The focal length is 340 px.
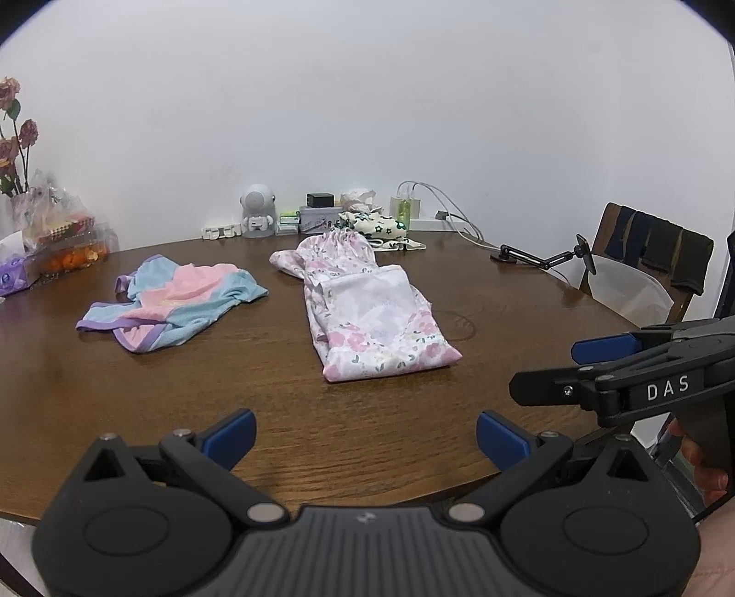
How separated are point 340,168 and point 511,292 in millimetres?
556

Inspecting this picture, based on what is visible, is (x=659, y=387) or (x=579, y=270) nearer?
(x=659, y=387)

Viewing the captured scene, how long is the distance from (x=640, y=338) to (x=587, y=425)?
101mm

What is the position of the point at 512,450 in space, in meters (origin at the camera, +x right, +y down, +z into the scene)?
(0.049, 0.040, 0.104)

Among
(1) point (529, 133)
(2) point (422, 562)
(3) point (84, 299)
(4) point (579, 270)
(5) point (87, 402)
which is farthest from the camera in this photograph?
(4) point (579, 270)

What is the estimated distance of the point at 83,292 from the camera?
0.476 metres

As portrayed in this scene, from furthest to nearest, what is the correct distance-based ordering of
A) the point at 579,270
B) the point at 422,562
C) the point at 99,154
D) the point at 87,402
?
1. the point at 579,270
2. the point at 99,154
3. the point at 87,402
4. the point at 422,562

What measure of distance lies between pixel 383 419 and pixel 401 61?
0.897 m

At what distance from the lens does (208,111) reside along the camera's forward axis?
65.0 cm

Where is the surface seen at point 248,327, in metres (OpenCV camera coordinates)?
(-0.137, -0.006, 0.377)

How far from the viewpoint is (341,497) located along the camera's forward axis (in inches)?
7.61

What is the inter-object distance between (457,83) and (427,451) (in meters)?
0.961

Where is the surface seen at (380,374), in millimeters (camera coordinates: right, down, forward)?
(10, 37, 296)

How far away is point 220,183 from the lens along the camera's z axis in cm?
75.2

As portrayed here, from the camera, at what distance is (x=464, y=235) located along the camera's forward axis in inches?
33.67

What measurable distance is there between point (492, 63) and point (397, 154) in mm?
442

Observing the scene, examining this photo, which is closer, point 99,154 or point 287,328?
point 287,328

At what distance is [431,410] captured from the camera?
0.267 meters

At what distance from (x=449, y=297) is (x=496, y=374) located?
0.188 metres

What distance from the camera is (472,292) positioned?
50.1 cm

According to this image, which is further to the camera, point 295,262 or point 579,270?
point 579,270

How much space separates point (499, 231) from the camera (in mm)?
1002

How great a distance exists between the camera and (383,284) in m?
0.367
